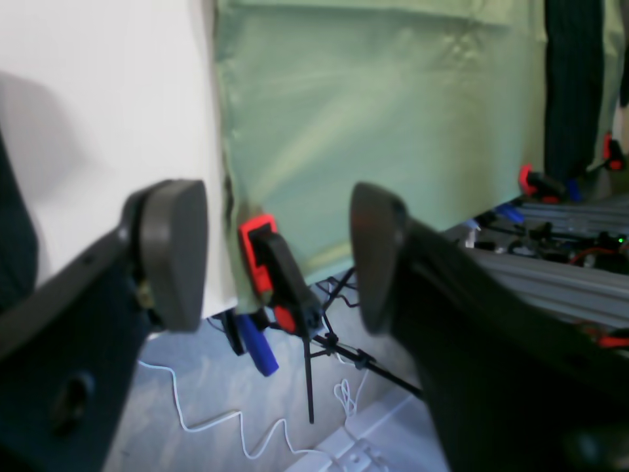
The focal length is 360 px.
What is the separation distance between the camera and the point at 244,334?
0.331 meters

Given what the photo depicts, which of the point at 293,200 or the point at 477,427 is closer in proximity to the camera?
the point at 477,427

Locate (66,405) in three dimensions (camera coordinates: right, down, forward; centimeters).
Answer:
(-4.6, 3.1, 6.1)

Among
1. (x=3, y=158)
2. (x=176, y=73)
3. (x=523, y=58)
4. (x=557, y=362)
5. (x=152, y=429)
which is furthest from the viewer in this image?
(x=152, y=429)

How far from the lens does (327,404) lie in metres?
1.480

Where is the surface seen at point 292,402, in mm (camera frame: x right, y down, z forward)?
(-86, 624, 1338)

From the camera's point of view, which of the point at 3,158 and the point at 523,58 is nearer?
the point at 3,158

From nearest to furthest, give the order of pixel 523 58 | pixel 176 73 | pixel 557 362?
1. pixel 557 362
2. pixel 176 73
3. pixel 523 58

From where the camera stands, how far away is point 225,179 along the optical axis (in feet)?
0.769

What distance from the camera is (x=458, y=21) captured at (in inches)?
15.75

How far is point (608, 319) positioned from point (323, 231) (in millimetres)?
533

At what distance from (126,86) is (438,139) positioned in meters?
0.319

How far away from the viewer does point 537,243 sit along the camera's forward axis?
0.710 meters

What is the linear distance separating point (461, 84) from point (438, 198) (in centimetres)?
13.1

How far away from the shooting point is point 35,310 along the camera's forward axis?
0.194ft

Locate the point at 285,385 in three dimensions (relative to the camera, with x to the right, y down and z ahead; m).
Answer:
(-0.110, 0.544, 1.303)

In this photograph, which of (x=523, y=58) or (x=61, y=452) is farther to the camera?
(x=523, y=58)

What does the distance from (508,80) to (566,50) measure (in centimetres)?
22.2

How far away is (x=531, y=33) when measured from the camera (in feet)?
1.762

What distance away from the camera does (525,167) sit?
56.9 cm

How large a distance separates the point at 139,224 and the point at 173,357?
1.039 meters

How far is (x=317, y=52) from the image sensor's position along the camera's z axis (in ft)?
0.895

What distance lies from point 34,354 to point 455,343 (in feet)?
0.249
